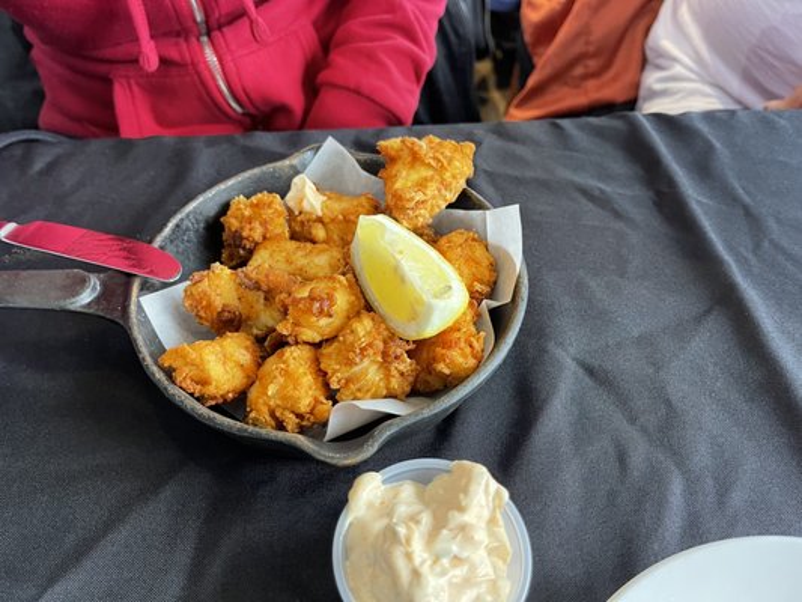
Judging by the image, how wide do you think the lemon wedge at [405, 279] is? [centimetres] Around 4.1 centimetres across.
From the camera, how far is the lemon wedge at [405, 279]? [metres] Around 0.505 metres.
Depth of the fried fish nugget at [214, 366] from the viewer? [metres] The fried fish nugget at [214, 366] sits about 0.501 metres away.
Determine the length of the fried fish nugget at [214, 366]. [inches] Maybe 1.8 inches.
